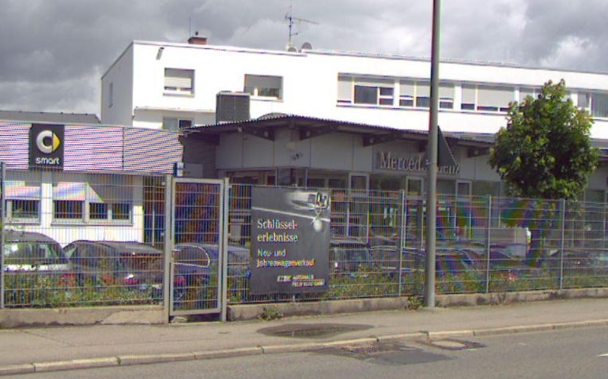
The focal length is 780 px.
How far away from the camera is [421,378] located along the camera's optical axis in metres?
8.12

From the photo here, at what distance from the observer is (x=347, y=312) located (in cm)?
1287

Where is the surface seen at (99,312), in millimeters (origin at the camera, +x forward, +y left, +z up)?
(10625, 2885, -1662)

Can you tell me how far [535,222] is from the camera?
2182 centimetres

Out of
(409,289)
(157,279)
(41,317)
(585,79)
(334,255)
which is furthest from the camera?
(585,79)

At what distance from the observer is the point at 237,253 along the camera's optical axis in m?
13.6

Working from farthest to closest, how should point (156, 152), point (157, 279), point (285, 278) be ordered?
1. point (156, 152)
2. point (285, 278)
3. point (157, 279)

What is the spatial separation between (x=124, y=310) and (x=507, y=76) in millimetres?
43209

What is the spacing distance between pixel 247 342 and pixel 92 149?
20005mm

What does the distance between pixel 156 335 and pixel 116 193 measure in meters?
20.2

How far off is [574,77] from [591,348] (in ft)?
147

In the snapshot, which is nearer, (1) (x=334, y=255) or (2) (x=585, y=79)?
(1) (x=334, y=255)

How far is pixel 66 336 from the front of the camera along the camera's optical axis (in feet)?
29.4

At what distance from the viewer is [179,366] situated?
798cm

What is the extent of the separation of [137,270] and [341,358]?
371 cm

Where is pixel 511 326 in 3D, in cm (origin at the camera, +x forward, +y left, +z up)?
(1275, -312, -206)

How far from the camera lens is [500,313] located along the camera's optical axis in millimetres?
13936

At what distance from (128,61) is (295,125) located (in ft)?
52.2

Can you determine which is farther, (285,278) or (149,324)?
(285,278)

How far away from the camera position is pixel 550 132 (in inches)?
826

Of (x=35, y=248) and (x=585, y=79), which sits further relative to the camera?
(x=585, y=79)

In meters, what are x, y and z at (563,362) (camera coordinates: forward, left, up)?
(9.42, -2.87, -1.89)

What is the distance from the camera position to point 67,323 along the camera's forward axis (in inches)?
401
